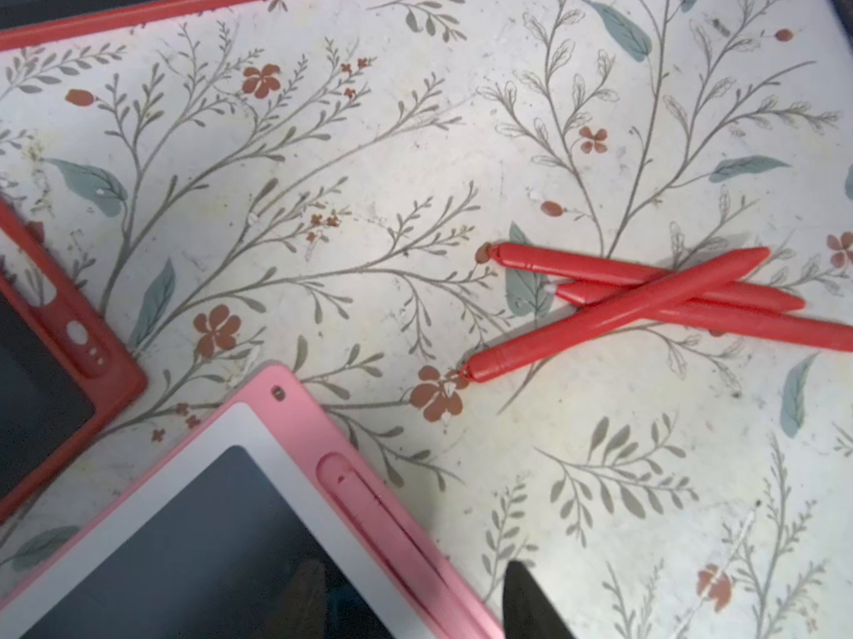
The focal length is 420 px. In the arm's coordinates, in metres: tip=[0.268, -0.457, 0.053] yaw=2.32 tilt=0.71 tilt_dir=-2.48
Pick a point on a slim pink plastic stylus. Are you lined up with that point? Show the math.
Slim pink plastic stylus: at (388, 528)
Going straight down, the gripper lands at: (401, 549)
Offset right in the picture ≈ -0.004 m
Offset up in the picture ≈ 0.006 m
Picture right, in the arm's axes = (cos(yaw), sin(yaw)) = (cos(2.32), sin(2.32)) = (-0.681, 0.732)
Picture up, in the arm's axes = (-sin(yaw), cos(yaw)) = (-0.732, -0.681)
Move = offset right · picture right + offset up · picture up = -0.004 · (-0.681, 0.732) + 0.006 · (-0.732, -0.681) = (-0.002, -0.007) m
Goal = tip + move = (0.268, -0.457) + (-0.002, -0.007) = (0.266, -0.464) m
Length of the move = √((-0.002)² + (-0.007)²) = 0.007 m
Lined up (within 0.02 m)? 0.007 < 0.02, so yes
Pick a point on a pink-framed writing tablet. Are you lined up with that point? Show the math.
Pink-framed writing tablet: at (260, 390)
Going straight down, the gripper lands at: (401, 549)
Offset right in the picture ≈ -0.043 m
Offset up in the picture ≈ 0.044 m
Picture right, in the arm's axes = (cos(yaw), sin(yaw)) = (cos(2.32), sin(2.32)) = (-0.681, 0.732)
Picture up, in the arm's axes = (-sin(yaw), cos(yaw)) = (-0.732, -0.681)
Move = offset right · picture right + offset up · picture up = -0.043 · (-0.681, 0.732) + 0.044 · (-0.732, -0.681) = (-0.003, -0.061) m
Goal = tip + move = (0.268, -0.457) + (-0.003, -0.061) = (0.265, -0.518) m
Length of the move = √((-0.003)² + (-0.061)²) = 0.061 m
Lined up (within 0.02 m)? 0.061 ≥ 0.02, so no
